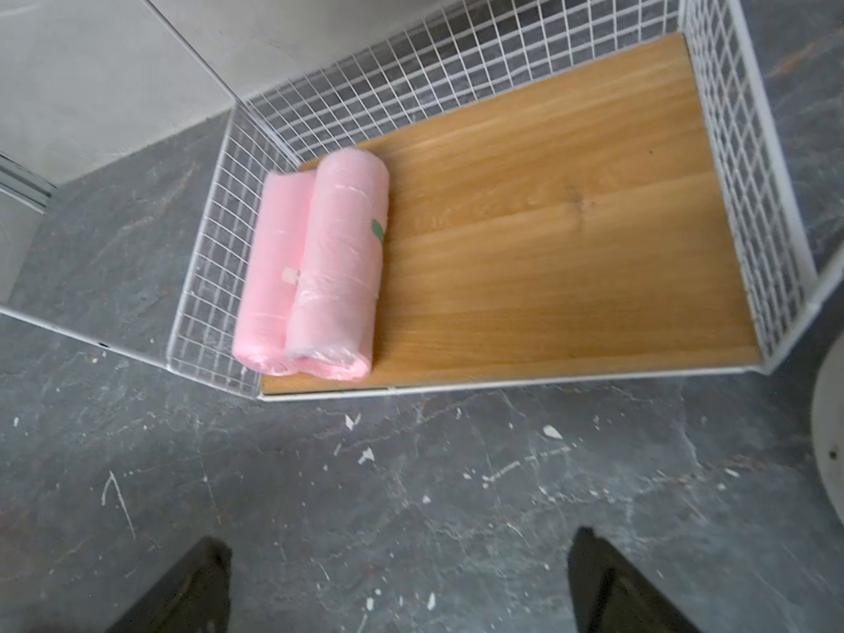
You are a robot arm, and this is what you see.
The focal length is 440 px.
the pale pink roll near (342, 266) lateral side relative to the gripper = left
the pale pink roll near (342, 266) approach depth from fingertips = 6.8 inches
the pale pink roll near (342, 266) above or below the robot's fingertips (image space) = above
